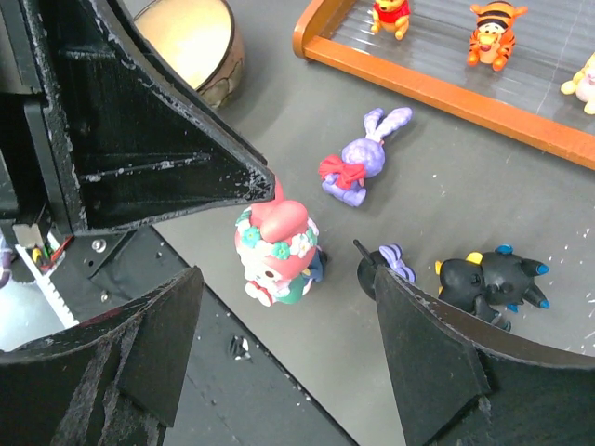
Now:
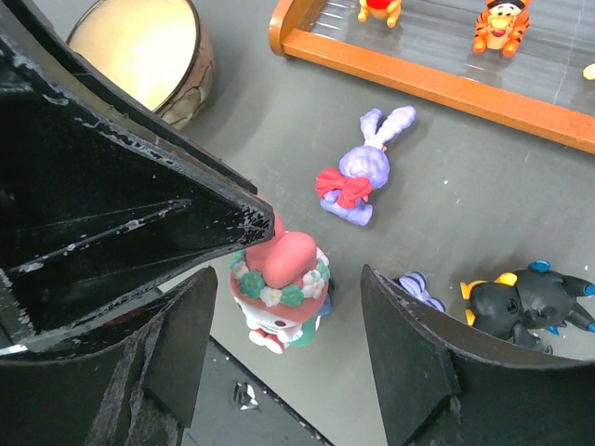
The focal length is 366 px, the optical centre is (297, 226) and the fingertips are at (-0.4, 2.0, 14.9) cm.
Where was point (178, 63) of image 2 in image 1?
[212, 56]
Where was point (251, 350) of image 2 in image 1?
[249, 309]
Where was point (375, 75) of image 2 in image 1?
[380, 79]
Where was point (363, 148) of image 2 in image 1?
[364, 140]
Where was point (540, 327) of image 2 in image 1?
[501, 303]
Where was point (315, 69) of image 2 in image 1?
[331, 72]
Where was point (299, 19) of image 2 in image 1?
[321, 28]
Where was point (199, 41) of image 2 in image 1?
[232, 40]
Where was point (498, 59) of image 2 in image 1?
[491, 73]
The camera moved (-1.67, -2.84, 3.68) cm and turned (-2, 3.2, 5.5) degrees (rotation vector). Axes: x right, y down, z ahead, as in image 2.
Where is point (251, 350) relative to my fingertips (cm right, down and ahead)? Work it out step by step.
Match in image 1: (249, 309)
Lens distortion: small
Without the rotation = (249, 309) rotated by (2, -3.2, -5.5) degrees = (236, 302)
Disparity in y = 302 - 350 = -48 px
Pixels from centre = 302 - 226 = 76 px
Depth = (focal length · move down - pixels from centre · move ahead) / disparity = (366 · (-2.84) - 76 · 3.68) / (-48) = (-1039.44 - 279.68) / (-48) = -1319.12 / (-48) = 27.5 cm
Right of the camera = (x - centre x) · depth / focal length = (251 - 297) · 27.5 / 366 = -3.5 cm
Down from the camera = (y - centre y) · depth / focal length = (350 - 226) · 27.5 / 366 = 9.3 cm
From the fingertips = (right, down, depth) - fingertips = (-3.5, 9.3, 27.5) - (-0.4, 2.0, 14.9) = (-3.1, 7.3, 12.6) cm
Between the fingers? no
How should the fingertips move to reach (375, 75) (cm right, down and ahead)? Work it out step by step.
Match in image 1: (380, 79)
Lens distortion: small
Without the rotation = (380, 79) rotated by (2, -3.2, -5.5) degrees = (345, 59)
Disparity in x = 345 - 375 = -30 px
Pixels from centre = 345 - 297 = 48 px
Depth = (focal length · move right - pixels from centre · move ahead) / disparity = (366 · (-1.67) - 48 · 3.68) / (-30) = (-611.22 - 176.64) / (-30) = -787.86 / (-30) = 26.3 cm
Right of the camera = (x - centre x) · depth / focal length = (375 - 297) · 26.3 / 366 = 5.6 cm
Down from the camera = (y - centre y) · depth / focal length = (75 - 226) · 26.3 / 366 = -10.9 cm
From the fingertips = (right, down, depth) - fingertips = (5.6, -10.9, 26.3) - (-0.4, 2.0, 14.9) = (6.0, -12.9, 11.4) cm
Between the fingers? no
